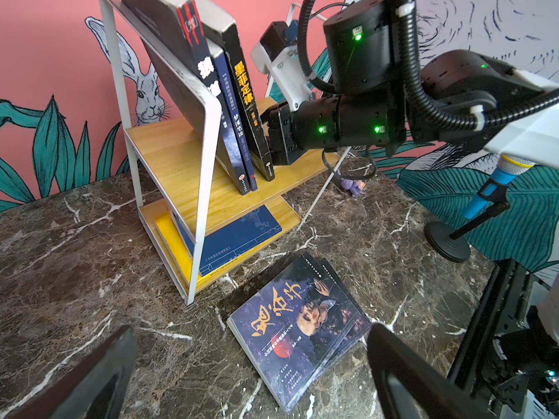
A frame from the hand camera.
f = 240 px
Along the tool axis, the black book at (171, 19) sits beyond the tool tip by 4.3 inches.
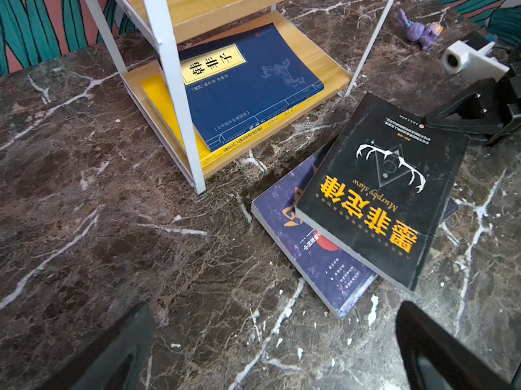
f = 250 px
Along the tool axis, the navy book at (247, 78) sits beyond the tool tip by 11.5 inches.
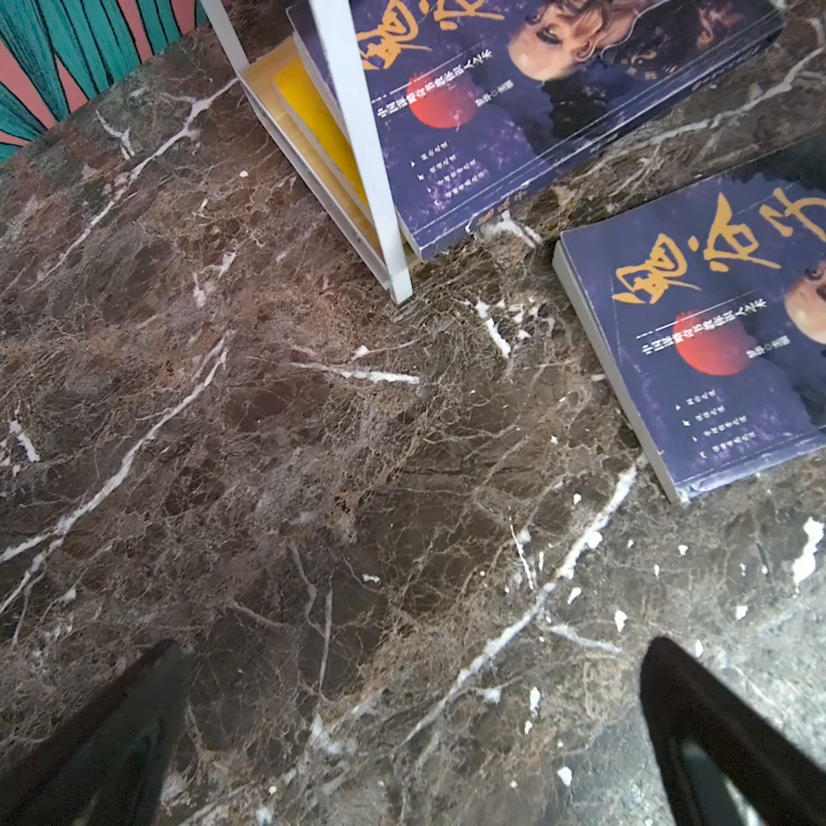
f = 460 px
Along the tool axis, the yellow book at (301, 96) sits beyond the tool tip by 10.9 inches.
